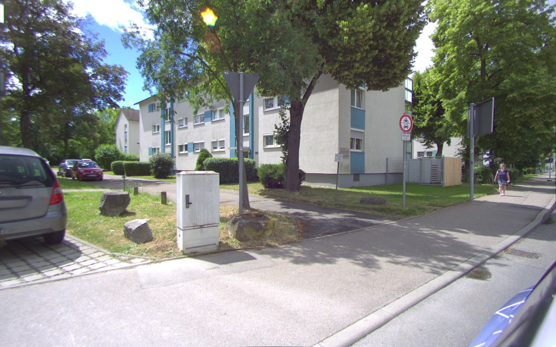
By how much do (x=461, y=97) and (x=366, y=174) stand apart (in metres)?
9.78

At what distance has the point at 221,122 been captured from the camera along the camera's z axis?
984 inches

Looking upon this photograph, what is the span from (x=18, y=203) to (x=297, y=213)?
6393 millimetres

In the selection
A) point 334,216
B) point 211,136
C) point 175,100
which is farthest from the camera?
point 211,136

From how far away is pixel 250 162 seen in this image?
19.6 meters

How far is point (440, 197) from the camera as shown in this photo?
12.9m

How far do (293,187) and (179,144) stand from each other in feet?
69.5

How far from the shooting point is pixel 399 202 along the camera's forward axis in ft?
33.0

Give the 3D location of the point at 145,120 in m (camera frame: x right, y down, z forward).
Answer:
(-16.84, -6.26, 37.48)

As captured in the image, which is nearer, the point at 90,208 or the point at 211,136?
the point at 90,208

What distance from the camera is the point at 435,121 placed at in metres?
30.1

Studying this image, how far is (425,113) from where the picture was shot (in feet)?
102

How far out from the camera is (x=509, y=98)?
65.9ft

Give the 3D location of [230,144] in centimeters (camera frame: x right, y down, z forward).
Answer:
(-359, -205, 2370)

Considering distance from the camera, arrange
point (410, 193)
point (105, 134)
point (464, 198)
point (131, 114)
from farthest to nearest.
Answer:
1. point (105, 134)
2. point (131, 114)
3. point (410, 193)
4. point (464, 198)

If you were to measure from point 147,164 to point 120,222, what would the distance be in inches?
954

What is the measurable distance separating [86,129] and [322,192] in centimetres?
5562

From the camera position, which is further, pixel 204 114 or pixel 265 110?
pixel 204 114

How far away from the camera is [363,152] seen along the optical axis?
1840 cm

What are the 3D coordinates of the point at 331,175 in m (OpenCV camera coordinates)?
(3.39, 0.28, 17.05)

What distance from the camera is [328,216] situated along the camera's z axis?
8252 mm

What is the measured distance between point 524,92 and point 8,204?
988 inches

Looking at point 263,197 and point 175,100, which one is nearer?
point 175,100
